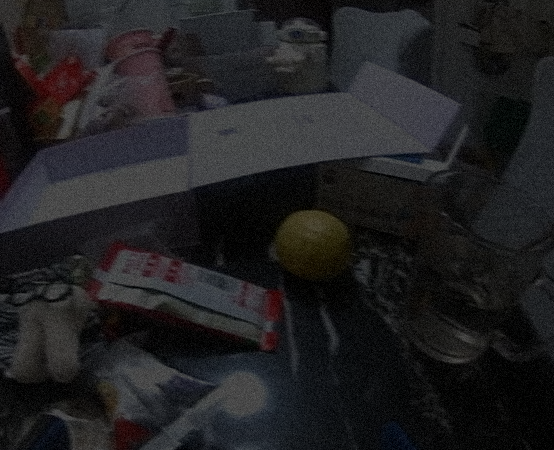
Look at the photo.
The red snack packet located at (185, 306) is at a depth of 24.5cm.
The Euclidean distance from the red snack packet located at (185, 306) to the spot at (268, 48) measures 67.0cm.
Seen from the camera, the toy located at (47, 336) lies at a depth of 17.8cm.
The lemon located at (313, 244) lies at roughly 27.3cm from the camera.
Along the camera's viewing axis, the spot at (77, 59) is 56.3cm out.
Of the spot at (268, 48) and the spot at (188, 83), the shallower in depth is the spot at (188, 83).
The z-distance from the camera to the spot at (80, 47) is 58.0cm.
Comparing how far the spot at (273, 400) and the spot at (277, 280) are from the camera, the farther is the spot at (277, 280).
